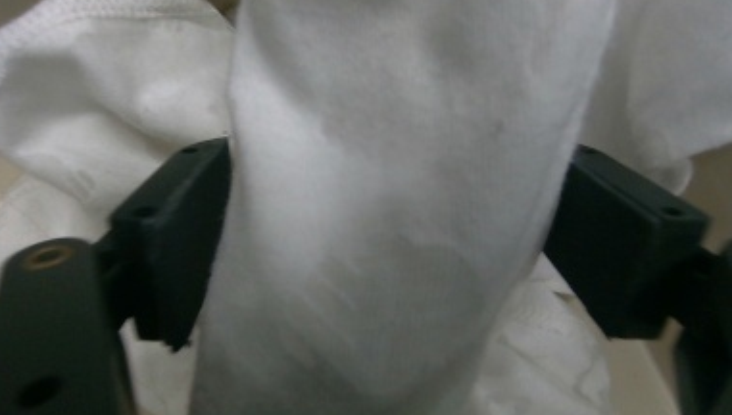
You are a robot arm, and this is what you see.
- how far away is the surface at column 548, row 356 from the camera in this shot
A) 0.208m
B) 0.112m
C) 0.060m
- B)
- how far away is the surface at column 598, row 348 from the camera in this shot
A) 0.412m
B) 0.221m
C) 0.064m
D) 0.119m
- D)
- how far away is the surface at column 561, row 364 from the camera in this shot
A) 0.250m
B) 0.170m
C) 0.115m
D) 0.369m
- C)
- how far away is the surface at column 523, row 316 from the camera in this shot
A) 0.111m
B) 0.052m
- A)
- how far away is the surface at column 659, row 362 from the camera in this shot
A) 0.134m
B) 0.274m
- A)
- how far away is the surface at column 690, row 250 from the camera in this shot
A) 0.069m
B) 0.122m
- A)
